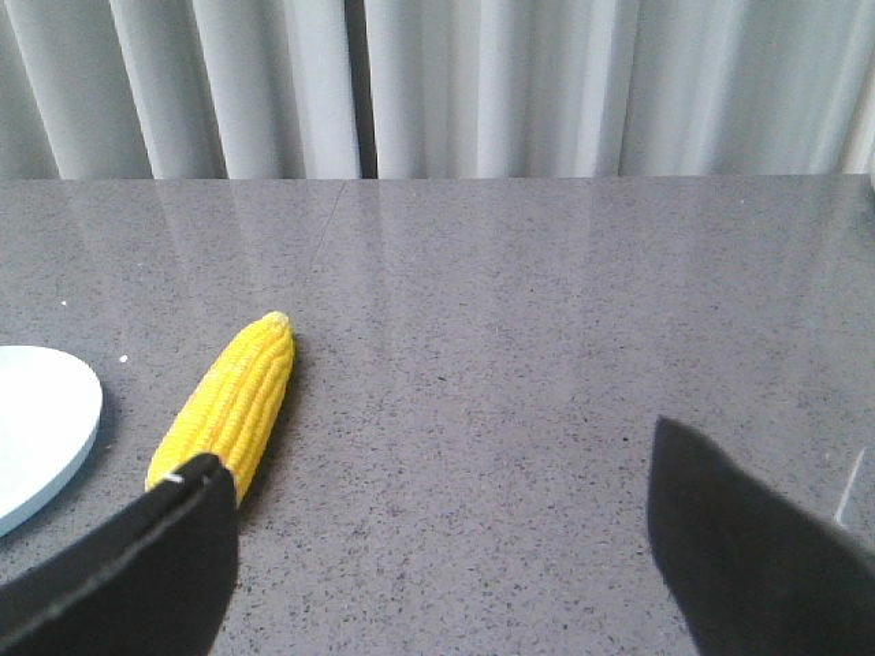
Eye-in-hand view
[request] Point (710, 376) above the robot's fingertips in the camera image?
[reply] Yes.
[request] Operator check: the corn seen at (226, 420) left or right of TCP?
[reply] Left.
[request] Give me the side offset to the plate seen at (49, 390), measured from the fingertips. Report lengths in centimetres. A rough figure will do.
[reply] 26 centimetres left.
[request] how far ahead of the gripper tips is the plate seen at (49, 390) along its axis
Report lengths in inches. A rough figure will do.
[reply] 12 inches.
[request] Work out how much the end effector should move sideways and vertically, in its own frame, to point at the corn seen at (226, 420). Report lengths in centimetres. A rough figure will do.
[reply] 12 centimetres left, 11 centimetres down.
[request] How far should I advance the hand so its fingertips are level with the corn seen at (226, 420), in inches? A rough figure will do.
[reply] 9 inches.
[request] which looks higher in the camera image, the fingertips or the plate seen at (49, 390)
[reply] The plate seen at (49, 390).
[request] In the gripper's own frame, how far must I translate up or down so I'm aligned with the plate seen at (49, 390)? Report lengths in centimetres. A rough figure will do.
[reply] 13 centimetres down.
